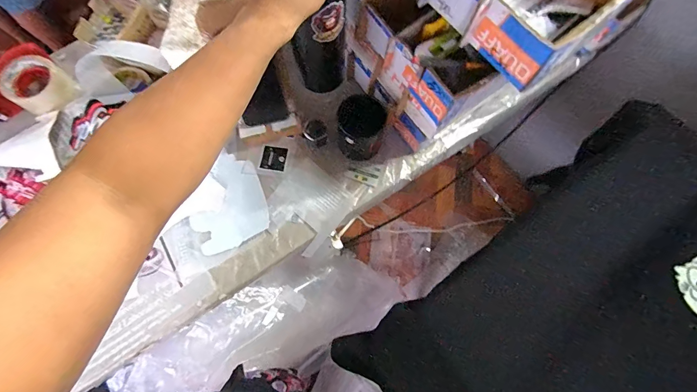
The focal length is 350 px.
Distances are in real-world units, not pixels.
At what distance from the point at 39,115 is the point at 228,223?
1.381 feet

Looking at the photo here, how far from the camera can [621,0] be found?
1.195 feet

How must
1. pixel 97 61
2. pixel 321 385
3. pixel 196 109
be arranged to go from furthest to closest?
pixel 321 385
pixel 97 61
pixel 196 109

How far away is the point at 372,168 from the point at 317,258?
0.290m

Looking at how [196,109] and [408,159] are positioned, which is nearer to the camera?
[196,109]

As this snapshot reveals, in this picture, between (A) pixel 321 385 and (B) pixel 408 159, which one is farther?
(A) pixel 321 385

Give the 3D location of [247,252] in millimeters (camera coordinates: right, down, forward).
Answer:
(-174, 97, 608)

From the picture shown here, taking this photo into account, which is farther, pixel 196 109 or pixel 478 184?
pixel 478 184

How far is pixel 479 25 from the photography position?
401 mm

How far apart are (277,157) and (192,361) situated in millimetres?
413

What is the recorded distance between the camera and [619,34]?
724mm

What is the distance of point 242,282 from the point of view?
59.9 centimetres

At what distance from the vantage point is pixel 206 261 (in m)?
0.600

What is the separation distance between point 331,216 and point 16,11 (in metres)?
1.430

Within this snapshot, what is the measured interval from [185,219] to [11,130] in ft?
1.246

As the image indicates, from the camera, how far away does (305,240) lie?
61.8 cm

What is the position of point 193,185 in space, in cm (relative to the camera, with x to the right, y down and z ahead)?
(-14.2, -1.0, 32.4)

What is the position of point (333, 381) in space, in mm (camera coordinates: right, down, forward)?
(-54, 667, 1270)

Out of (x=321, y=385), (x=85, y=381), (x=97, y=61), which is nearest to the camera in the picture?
(x=85, y=381)

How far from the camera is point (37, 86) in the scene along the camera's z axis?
689 millimetres

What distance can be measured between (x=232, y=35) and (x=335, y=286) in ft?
2.279

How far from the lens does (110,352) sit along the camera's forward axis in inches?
22.26

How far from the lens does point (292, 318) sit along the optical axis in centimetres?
79.4
